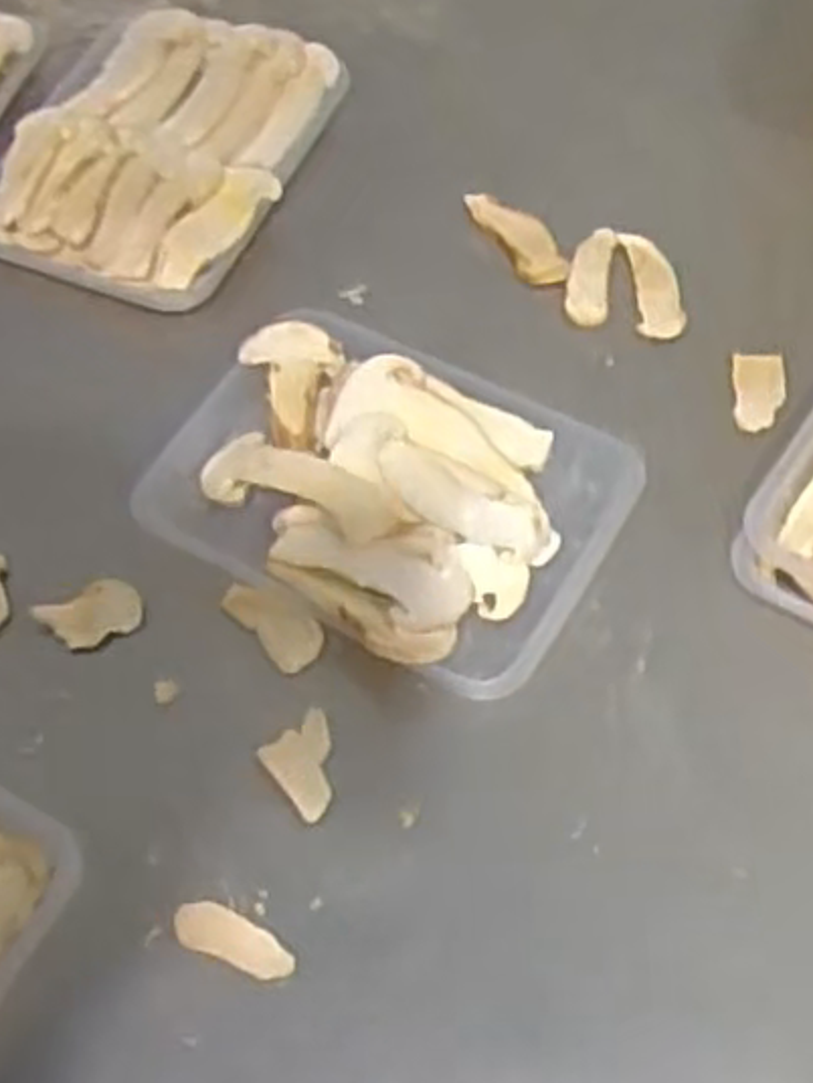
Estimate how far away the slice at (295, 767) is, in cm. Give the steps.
Endpoints: (266, 744), (322, 820)
True size ≈ 3.6 cm
Apparent size = sqrt((322 - 266)^2 + (820 - 744)^2) = 94 px
Focal length ≈ 1370 px
Distance from the camera = focal length * true size / apparent size = 1370 * 3.6 / 94 = 52.5 cm
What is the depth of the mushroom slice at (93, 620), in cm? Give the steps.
Endpoints: (48, 634), (140, 595)
True size ≈ 4.1 cm
Apparent size = sqrt((140 - 48)^2 + (634 - 595)^2) = 100 px
Distance from the camera = focal length * true size / apparent size = 1370 * 4.1 / 100 = 56.2 cm
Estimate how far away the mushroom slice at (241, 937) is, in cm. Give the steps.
Endpoints: (174, 914), (295, 967)
True size ≈ 4.7 cm
Apparent size = sqrt((295 - 174)^2 + (967 - 914)^2) = 132 px
Distance from the camera = focal length * true size / apparent size = 1370 * 4.7 / 132 = 48.8 cm
